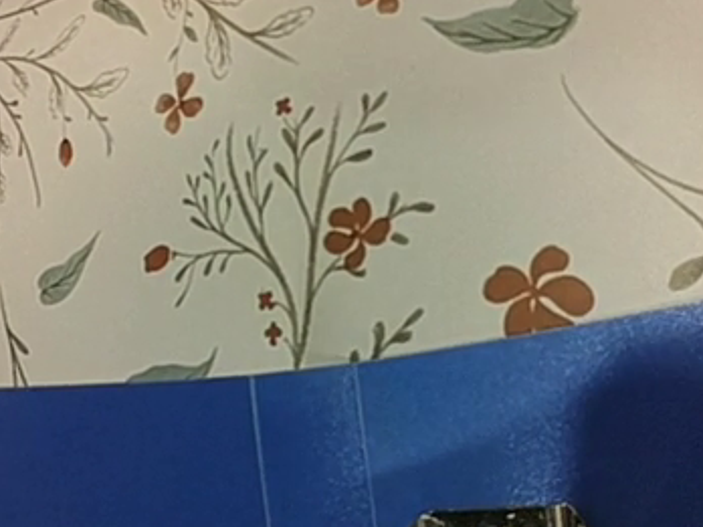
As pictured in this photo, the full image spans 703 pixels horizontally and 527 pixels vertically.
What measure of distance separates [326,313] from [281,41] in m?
0.059

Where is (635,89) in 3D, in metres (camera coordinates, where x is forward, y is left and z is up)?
(0.103, -0.046, 0.028)

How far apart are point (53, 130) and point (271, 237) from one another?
86mm

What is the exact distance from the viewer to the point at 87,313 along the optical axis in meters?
0.159

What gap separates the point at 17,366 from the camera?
0.564 feet

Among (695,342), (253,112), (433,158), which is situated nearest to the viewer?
(695,342)

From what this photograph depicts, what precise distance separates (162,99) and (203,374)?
65 mm

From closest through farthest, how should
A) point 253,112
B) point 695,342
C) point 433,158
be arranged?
point 695,342, point 433,158, point 253,112

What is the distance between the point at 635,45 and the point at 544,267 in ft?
0.133

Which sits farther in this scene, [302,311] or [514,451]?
[302,311]

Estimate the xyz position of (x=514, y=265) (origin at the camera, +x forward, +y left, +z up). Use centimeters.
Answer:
(10.9, -2.6, 0.0)

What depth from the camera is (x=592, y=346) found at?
101 millimetres

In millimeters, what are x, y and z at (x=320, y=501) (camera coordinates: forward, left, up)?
(119, 6, -43)

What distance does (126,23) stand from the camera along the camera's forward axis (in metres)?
0.168

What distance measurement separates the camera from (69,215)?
6.59 inches

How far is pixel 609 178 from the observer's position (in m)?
0.104

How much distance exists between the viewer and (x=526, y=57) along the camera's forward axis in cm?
11.3

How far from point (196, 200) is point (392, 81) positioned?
5.0 cm

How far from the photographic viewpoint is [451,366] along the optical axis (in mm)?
112

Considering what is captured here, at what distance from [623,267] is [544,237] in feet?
0.045

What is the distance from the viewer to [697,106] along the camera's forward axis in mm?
98

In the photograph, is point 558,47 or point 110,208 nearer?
point 558,47

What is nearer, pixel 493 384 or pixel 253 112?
pixel 493 384
